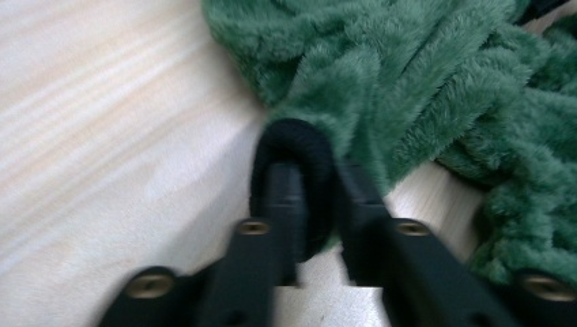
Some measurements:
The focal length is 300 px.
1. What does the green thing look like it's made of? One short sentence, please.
It looks like a soft, fluffy plush fabric.
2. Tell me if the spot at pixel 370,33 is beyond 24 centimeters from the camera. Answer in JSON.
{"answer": false}
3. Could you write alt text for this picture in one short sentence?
A black gripper reaches toward a black band and fluffy green fabric on a pale wood-grain surface.
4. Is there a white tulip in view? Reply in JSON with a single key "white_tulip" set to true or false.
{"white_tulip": false}
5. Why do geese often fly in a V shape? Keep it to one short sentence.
Flying in a V lets each goose save energy by riding the lift from the bird ahead.
